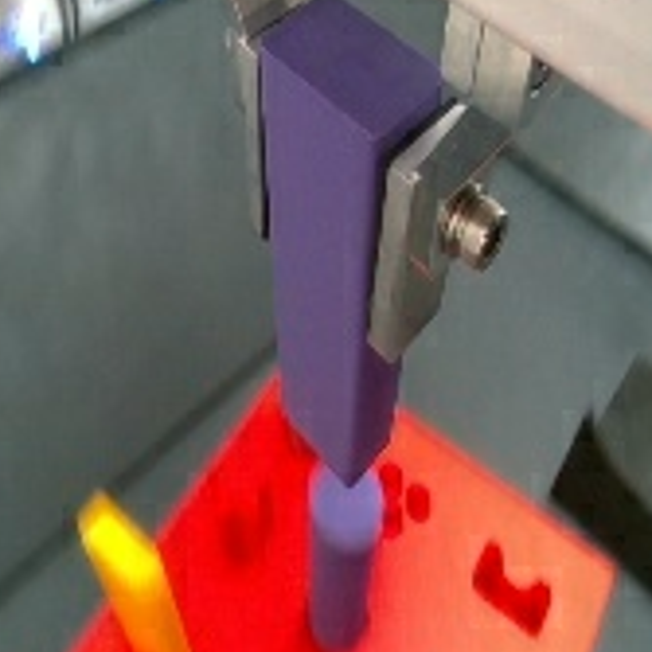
farther from viewpoint the spot at pixel (162, 630) vs the spot at pixel (462, 552) = The spot at pixel (462, 552).
camera range to the spot at pixel (286, 228) = 153 millimeters.
depth at the spot at pixel (130, 493) = 430 millimeters.
